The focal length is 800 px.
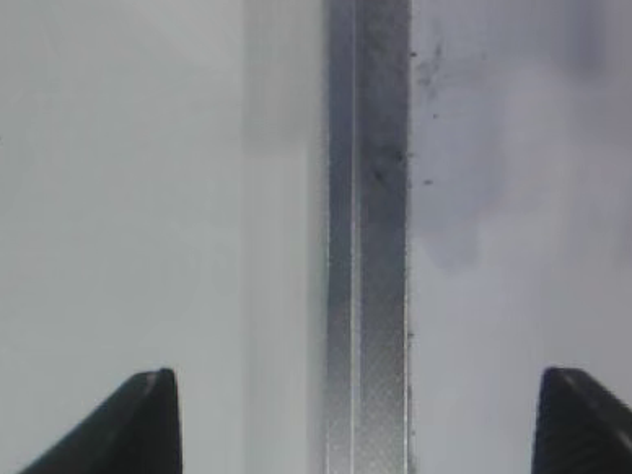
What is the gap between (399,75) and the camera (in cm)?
16.7

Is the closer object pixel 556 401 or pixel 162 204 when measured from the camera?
pixel 556 401

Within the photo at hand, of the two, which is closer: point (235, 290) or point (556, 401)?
point (556, 401)

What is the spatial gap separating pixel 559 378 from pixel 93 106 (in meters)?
0.11

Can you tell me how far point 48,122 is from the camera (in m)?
0.17

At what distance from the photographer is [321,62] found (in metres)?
0.17

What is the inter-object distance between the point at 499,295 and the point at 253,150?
0.199 ft

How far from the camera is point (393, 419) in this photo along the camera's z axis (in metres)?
0.17

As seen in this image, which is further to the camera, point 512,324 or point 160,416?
point 512,324

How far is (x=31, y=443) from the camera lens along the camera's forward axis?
6.81 inches

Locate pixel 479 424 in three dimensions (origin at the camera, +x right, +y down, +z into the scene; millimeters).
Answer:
(35, 40, 172)

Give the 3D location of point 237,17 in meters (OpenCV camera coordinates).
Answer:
(-0.017, -0.046, 0.168)

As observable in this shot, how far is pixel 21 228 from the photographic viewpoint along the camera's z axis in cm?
17.1

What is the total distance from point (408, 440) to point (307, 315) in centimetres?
3.4

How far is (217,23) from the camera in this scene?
0.17m

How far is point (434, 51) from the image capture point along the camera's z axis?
0.17 m

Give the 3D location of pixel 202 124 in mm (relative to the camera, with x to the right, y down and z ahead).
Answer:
(-24, -24, 169)

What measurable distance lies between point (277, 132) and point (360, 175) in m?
0.02

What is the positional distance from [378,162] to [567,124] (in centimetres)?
4.1

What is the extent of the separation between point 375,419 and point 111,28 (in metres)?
0.10

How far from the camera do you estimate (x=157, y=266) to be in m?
0.17
